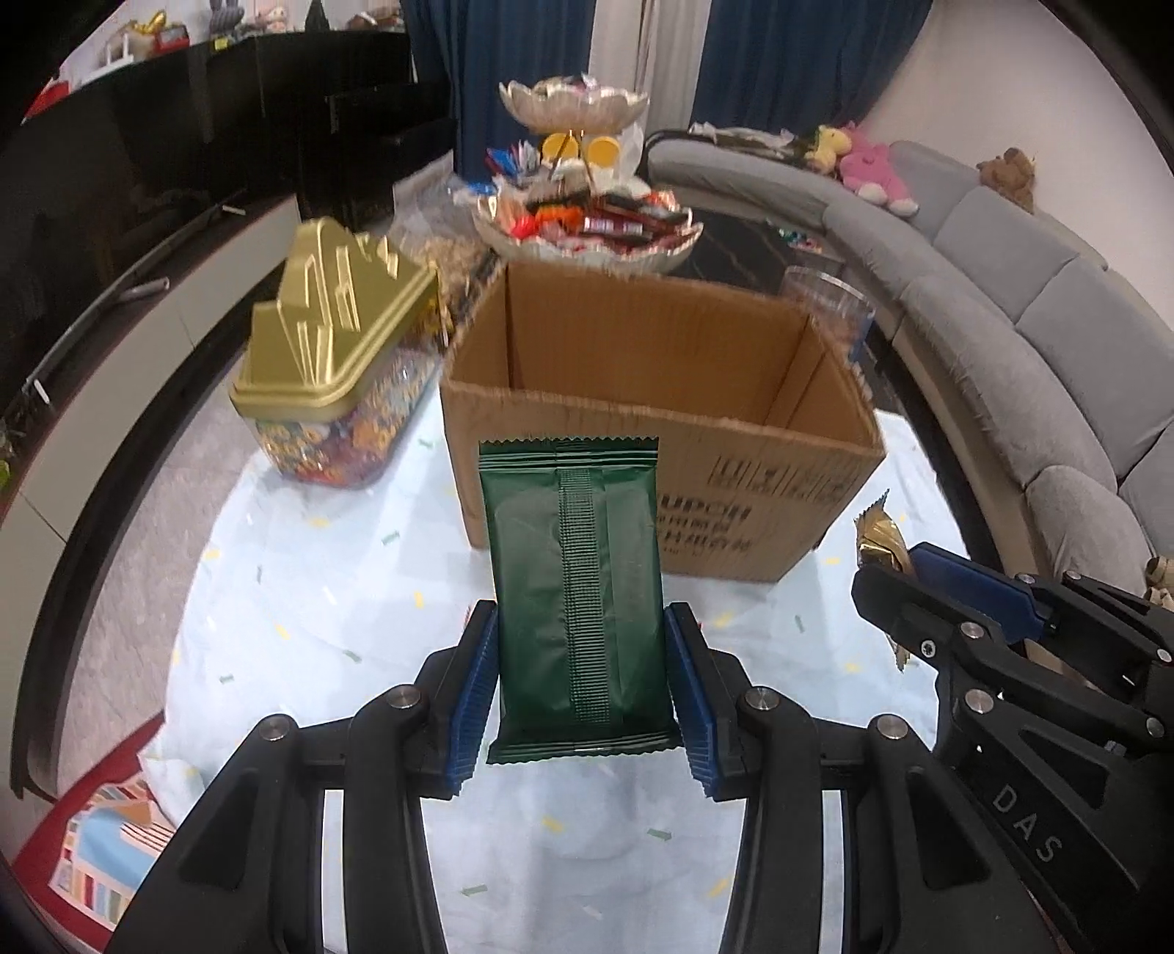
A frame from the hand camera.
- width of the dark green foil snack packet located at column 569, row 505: 44 mm.
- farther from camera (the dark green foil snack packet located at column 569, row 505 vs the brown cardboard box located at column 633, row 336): The brown cardboard box.
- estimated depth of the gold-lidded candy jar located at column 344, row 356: 276 mm.
